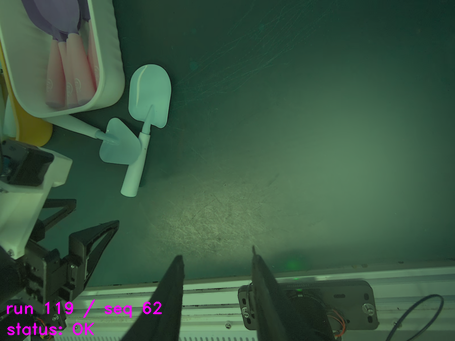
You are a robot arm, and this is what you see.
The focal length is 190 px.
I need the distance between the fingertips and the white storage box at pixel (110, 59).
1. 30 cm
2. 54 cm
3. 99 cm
1
